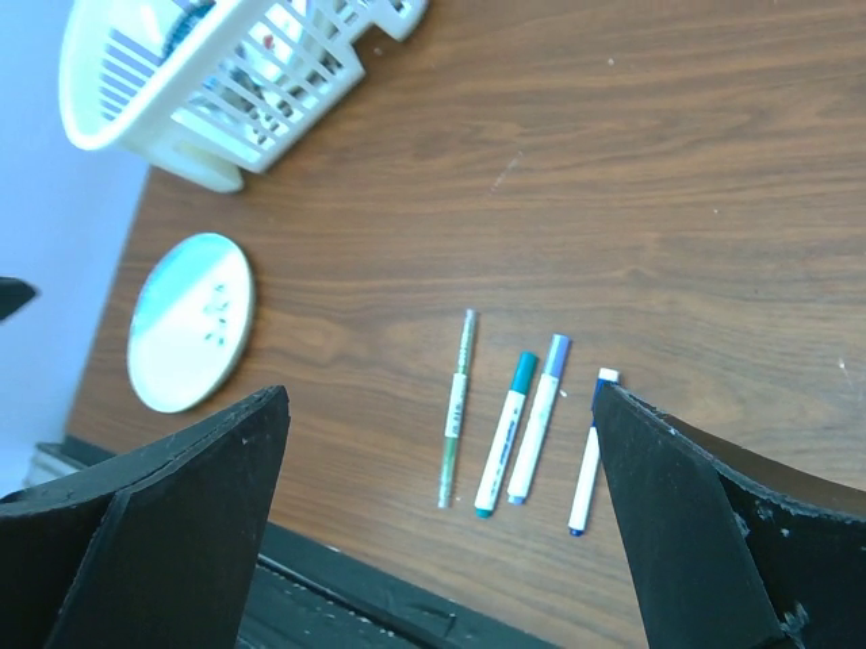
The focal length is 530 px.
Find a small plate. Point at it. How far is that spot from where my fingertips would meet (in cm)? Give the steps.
Where the fingertips would meet: at (438, 397), depth ≈ 14.9 cm
Small plate: at (190, 321), depth ≈ 60.5 cm
Forward = object depth − fingertip depth = 60.5 − 14.9 = 45.6 cm
Right of the fingertips ≈ -28.9 cm
Down from the fingertips ≈ -3.1 cm
Total distance = √(forward² + right² + down²) = √(45.6² + (-28.9)² + (-3.1)²) = 54.1 cm
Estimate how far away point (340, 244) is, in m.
0.527
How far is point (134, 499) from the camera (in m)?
0.075
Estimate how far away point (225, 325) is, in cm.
57.0
